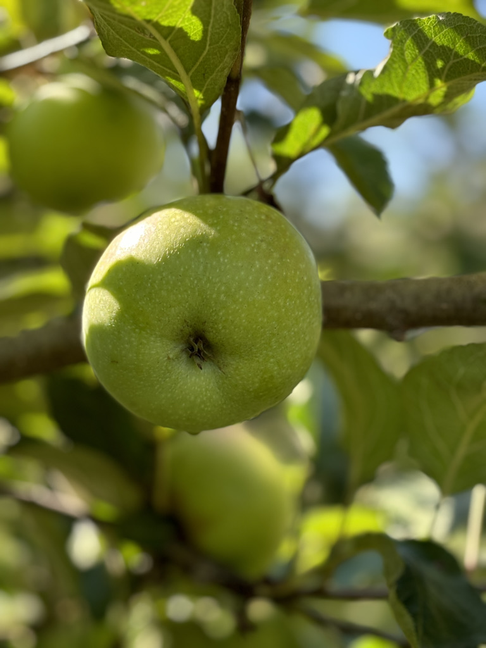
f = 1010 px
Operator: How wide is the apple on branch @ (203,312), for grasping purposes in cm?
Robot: 7.3
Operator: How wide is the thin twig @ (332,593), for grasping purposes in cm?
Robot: 0.4
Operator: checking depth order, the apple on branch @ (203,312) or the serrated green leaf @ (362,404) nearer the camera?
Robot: apple on branch
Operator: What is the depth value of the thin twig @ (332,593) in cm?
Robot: 42.7
